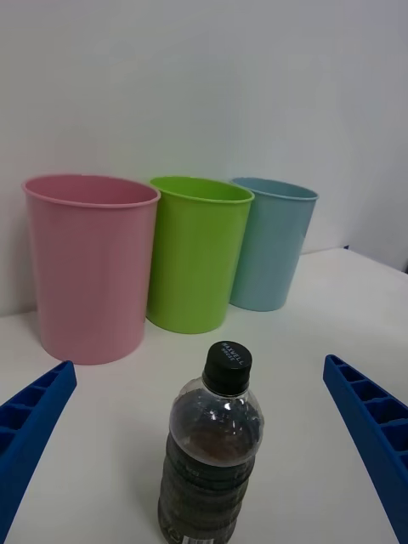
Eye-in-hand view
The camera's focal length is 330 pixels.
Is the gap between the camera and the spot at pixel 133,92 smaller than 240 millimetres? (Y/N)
N
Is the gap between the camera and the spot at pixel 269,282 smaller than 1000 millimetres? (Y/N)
Y
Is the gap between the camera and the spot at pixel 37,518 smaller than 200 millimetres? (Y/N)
N
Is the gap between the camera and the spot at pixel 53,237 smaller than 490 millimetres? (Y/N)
Y
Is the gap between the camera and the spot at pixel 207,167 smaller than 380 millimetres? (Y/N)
N
